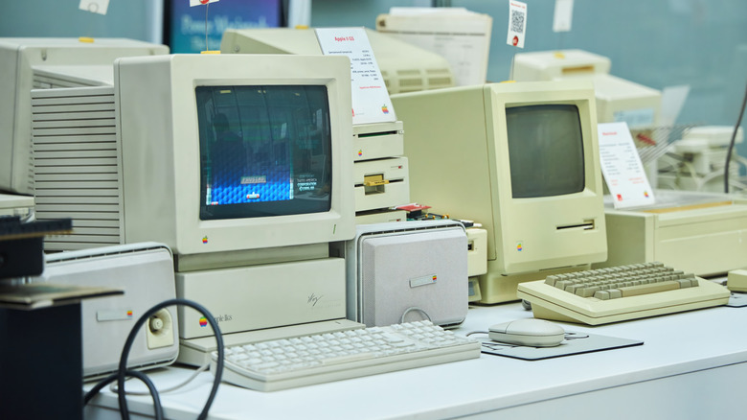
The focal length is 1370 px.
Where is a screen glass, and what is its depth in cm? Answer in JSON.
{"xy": [263, 151], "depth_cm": 184.4}
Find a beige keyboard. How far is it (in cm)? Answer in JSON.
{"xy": [343, 356], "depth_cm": 171.4}
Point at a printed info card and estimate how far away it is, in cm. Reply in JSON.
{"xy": [360, 74], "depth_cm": 216.5}
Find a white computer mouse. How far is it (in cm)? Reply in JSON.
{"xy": [528, 333], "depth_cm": 186.3}
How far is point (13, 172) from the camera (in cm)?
211.8
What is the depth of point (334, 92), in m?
1.883
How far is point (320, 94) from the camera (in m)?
1.885
